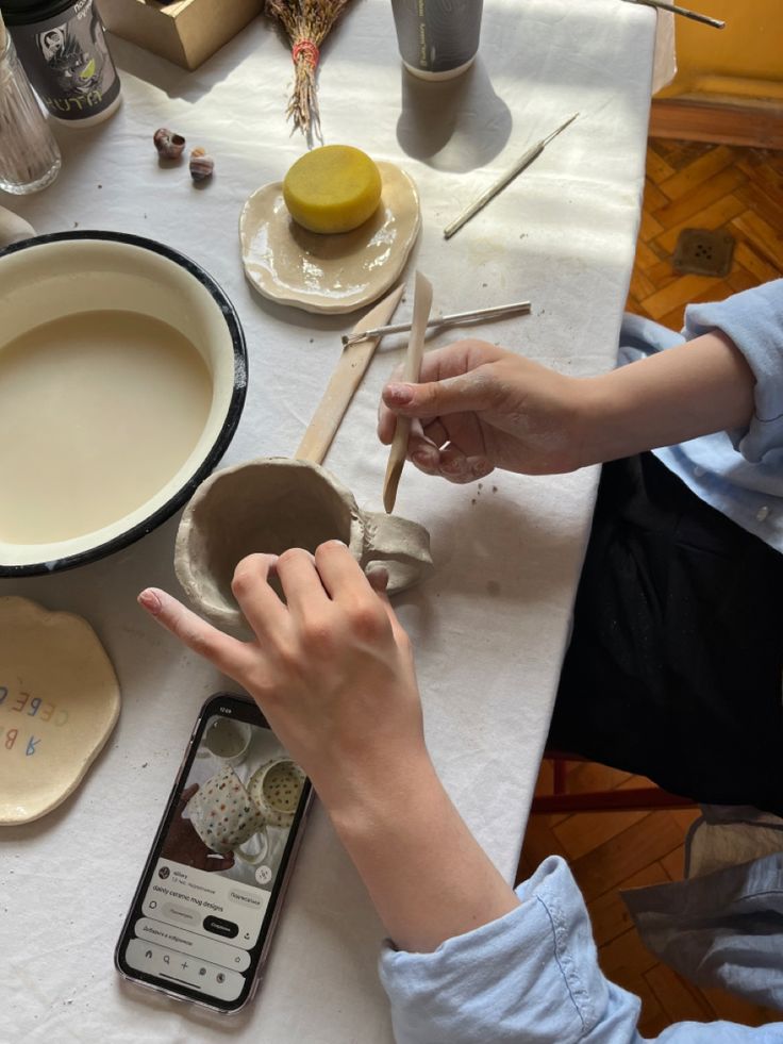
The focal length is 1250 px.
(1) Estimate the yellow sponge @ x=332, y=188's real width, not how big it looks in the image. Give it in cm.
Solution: approximately 6.0 cm
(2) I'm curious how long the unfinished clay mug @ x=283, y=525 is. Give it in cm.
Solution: approximately 12.4 cm
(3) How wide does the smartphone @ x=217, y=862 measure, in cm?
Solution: approximately 6.9 cm
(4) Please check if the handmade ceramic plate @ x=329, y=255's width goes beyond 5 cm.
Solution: yes
